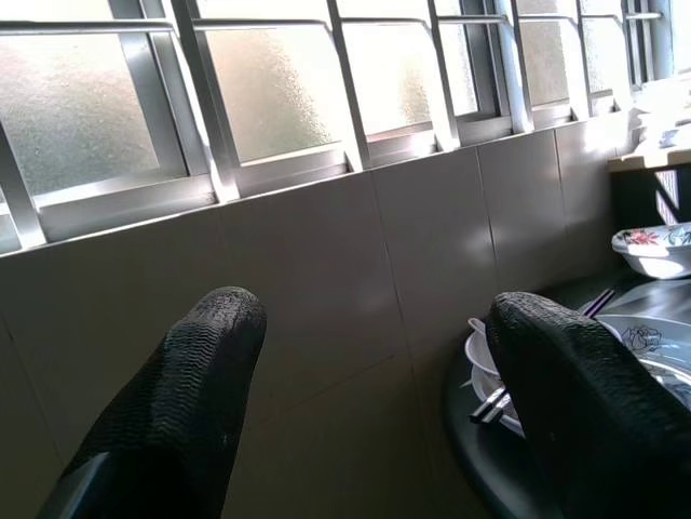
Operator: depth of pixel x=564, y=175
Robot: About 0.750 meters.
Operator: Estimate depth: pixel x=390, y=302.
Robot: About 0.548 meters.
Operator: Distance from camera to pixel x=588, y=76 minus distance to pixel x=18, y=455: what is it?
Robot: About 0.501 meters.
